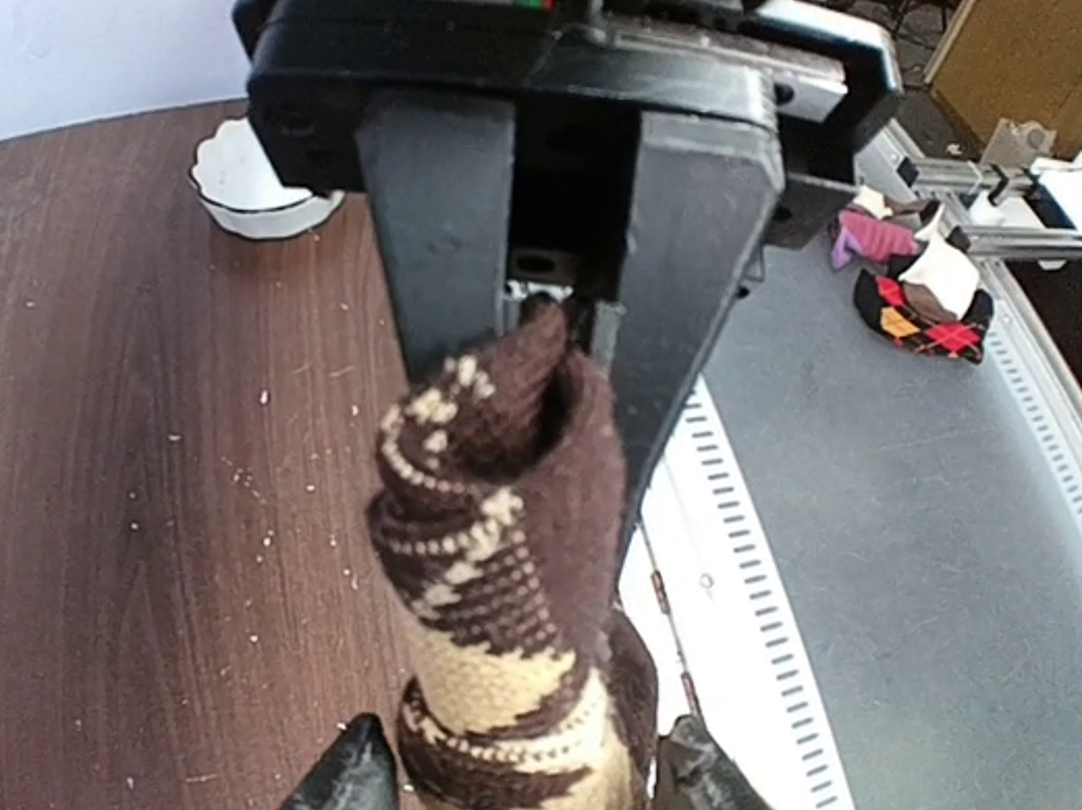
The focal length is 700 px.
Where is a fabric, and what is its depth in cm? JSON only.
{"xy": [530, 698], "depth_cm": 7.1}
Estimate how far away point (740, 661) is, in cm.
39.7
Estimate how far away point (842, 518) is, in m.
0.461
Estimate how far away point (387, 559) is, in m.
0.067
